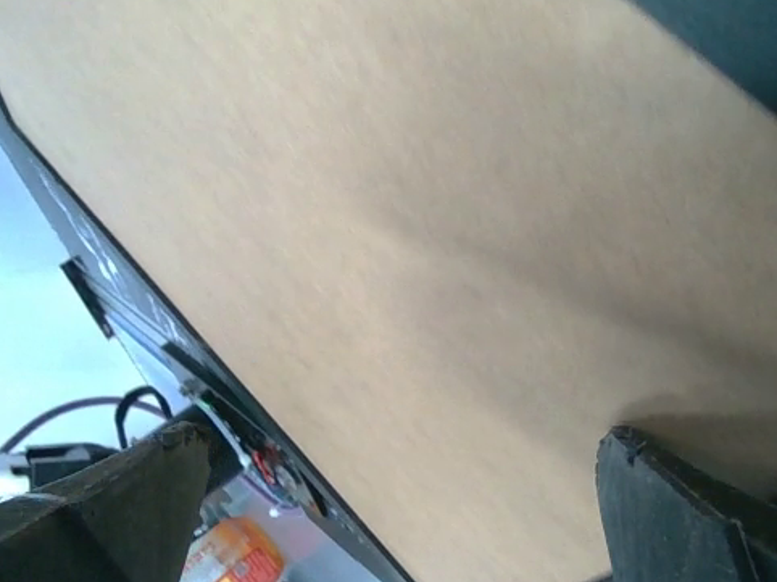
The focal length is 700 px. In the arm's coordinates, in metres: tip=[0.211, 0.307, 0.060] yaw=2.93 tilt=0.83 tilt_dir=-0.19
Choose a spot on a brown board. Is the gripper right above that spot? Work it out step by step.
Brown board: at (486, 229)
Going straight down, the gripper lands at: (527, 338)
Error right in the image ≈ -0.015 m
Error up in the image ≈ 0.025 m
Image right, in the arm's axes = (cos(yaw), sin(yaw)) = (cos(2.93), sin(2.93)) = (-0.978, 0.210)
Image up, in the arm's axes = (-sin(yaw), cos(yaw)) = (-0.210, -0.978)
Move = error right × image right + error up × image up = -0.015 × (-0.978, 0.210) + 0.025 × (-0.210, -0.978) = (0.009, -0.028) m
Target = tip + move = (0.211, 0.307) + (0.009, -0.028) = (0.220, 0.279) m
Length of the move = √(0.009² + (-0.028)²) = 0.029 m
Lined up (within 0.02 m)? 0.029 ≥ 0.02, so no
